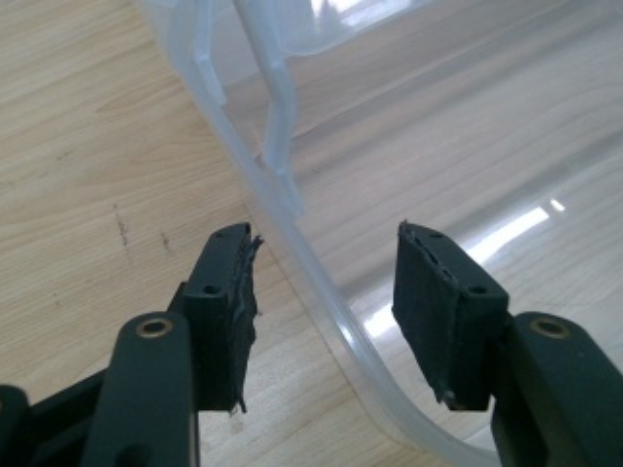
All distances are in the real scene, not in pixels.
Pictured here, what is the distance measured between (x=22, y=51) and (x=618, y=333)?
0.414m

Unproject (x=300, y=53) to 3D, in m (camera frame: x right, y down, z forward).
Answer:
(-0.008, -0.123, 0.287)

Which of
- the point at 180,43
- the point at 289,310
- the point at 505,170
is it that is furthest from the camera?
the point at 505,170

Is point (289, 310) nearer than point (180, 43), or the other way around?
point (180, 43)

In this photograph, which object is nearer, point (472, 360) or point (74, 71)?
point (472, 360)

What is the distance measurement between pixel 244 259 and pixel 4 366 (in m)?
0.182

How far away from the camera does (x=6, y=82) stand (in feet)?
0.954

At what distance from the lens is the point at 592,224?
218 mm

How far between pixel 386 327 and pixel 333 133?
11.9cm

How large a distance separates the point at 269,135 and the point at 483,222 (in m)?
0.129

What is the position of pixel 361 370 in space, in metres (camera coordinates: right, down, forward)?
(0.022, 0.061, 0.190)

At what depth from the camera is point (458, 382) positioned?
0.259 ft

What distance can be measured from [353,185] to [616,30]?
20.4 centimetres

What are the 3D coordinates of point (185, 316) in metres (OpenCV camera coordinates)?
(-0.022, 0.015, 0.073)

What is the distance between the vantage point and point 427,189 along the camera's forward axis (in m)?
0.232

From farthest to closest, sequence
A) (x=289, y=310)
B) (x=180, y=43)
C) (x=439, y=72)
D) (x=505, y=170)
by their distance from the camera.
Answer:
(x=439, y=72), (x=505, y=170), (x=289, y=310), (x=180, y=43)

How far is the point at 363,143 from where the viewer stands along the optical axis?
0.249m

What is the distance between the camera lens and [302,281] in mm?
210

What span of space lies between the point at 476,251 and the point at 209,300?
0.564 feet

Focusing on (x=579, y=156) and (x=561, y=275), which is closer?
(x=561, y=275)

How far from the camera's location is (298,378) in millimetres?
189

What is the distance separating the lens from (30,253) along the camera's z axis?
225mm

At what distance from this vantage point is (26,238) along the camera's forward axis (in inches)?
9.04
